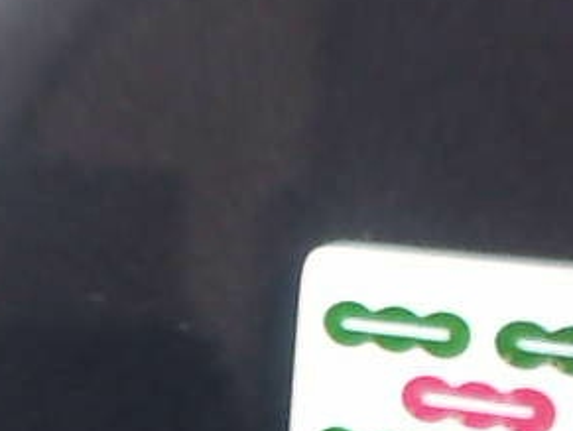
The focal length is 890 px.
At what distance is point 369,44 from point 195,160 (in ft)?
0.098

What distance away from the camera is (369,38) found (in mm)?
125

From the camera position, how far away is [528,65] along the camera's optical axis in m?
0.121

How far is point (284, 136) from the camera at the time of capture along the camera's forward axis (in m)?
0.128

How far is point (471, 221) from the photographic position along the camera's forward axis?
12.4cm

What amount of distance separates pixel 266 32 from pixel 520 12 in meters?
0.034

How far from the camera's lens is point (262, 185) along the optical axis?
129mm

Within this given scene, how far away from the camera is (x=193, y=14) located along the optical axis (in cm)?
12.9

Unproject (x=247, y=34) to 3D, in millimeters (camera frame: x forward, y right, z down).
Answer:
(128, -6, -26)

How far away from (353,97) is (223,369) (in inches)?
1.73

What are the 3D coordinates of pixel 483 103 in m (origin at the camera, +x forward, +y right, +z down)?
(0.123, 0.027, -0.015)

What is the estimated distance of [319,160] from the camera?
0.417ft

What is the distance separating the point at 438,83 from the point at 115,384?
6.5 centimetres

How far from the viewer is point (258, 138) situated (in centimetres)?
12.9

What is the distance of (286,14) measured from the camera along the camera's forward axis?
0.127 metres

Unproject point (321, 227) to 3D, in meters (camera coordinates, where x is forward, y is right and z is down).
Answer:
(0.128, 0.005, 0.002)

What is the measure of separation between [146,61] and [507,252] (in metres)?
0.058

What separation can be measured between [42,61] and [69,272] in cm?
3.2
